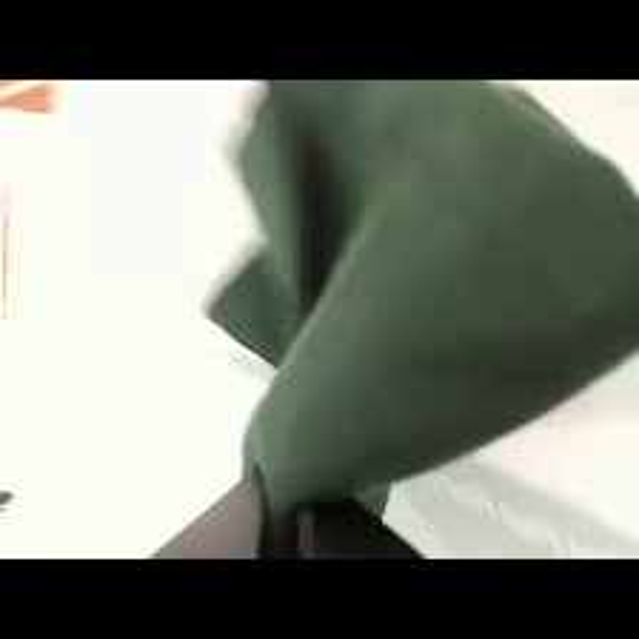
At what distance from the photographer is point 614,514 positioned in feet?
0.901

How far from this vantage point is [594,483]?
279 mm

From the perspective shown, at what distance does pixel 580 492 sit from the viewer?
28.4cm

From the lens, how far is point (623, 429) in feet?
0.874

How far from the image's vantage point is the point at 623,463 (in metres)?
0.269

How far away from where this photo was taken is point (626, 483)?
0.269 metres
